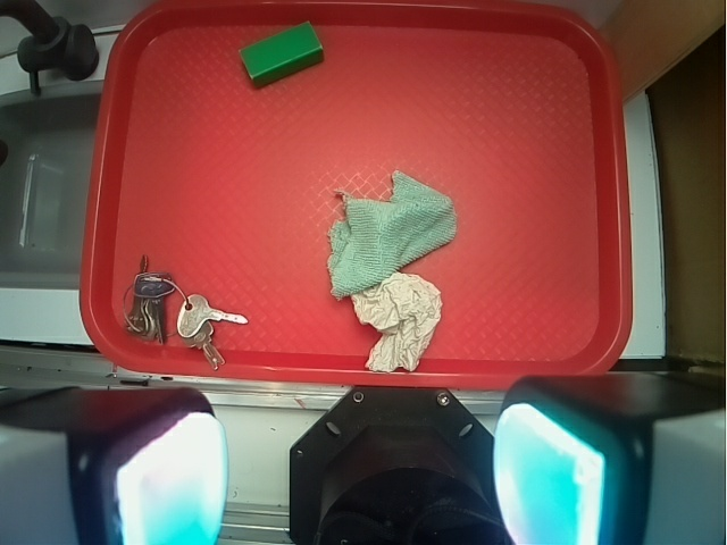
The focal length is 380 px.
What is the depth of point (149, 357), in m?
0.284
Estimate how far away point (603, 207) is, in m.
0.298
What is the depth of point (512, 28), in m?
0.312
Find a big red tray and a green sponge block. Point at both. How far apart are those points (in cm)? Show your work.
Big red tray: pixel (591, 170), depth ≈ 30.6 cm
Green sponge block: pixel (281, 52), depth ≈ 30.3 cm
Difference across the image ≈ 27.9 cm
Depth difference = 30.6 - 30.3 = 0.3 cm
Straight-line distance = √(difference across the image² + depth difference²) = √(27.9² + 0.3²) = 27.9 cm
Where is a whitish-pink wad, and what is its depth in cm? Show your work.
Location: (397, 317)
Edge pixels: (391, 276), (412, 370)
Apparent span = √((412 - 391)² + (370 - 276)²) = 96 px
Actual span ≈ 7.1 cm
Distance from the camera = focal length × actual span / apparent span = 380 × 7.1 / 96 = 28.1 cm
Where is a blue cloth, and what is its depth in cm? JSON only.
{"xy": [392, 241], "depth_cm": 28.4}
